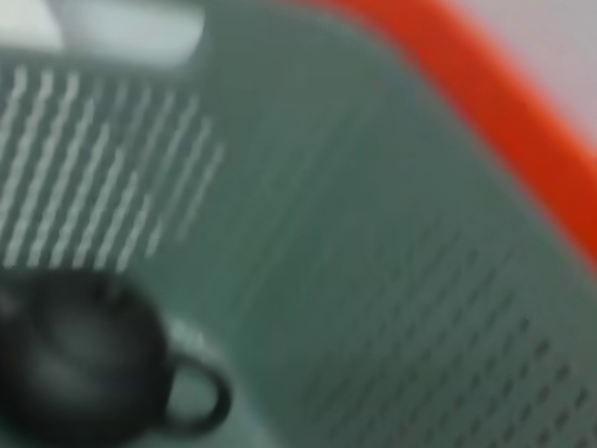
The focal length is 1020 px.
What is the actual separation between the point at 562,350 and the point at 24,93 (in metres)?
0.202

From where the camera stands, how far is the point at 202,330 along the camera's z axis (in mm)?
480

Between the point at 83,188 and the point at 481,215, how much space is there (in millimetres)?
153

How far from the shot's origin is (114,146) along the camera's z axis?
0.390 metres

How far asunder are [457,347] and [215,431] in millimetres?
115

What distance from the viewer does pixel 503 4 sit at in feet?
1.335

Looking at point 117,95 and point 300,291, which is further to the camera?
point 300,291

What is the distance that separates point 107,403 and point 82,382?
1.3 cm

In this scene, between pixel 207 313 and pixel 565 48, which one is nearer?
pixel 565 48

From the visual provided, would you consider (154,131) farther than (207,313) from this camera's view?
No

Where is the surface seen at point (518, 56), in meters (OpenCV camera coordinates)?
(0.083, -0.064, 0.399)

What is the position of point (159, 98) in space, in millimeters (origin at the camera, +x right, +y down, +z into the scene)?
(-52, -47, 383)

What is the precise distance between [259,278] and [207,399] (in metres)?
0.059

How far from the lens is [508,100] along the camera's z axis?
0.374 m

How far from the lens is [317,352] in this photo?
43.9cm

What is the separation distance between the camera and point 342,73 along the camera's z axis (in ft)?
1.331

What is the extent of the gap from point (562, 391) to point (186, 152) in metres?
0.168

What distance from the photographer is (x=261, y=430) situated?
451 millimetres

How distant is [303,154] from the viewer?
427 millimetres

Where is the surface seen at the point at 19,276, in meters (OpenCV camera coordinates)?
(-0.112, 0.021, 0.406)

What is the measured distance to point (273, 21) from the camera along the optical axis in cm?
37.9
